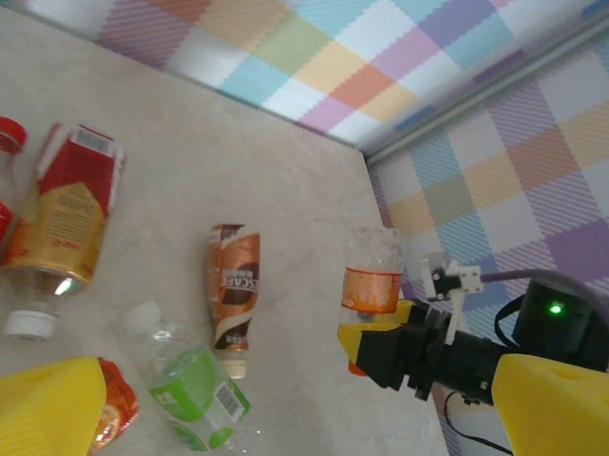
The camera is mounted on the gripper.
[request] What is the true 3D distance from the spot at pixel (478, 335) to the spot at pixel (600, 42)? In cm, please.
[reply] 53.7
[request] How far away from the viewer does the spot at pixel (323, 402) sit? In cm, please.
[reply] 50.7
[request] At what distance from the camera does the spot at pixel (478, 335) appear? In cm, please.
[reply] 73.0
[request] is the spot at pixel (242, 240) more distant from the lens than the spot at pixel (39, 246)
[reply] Yes
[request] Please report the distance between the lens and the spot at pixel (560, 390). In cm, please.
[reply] 7.2
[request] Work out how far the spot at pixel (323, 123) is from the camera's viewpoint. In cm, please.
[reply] 75.0
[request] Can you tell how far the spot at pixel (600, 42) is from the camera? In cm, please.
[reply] 64.6
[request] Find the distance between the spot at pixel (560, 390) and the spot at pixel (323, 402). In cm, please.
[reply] 47.9
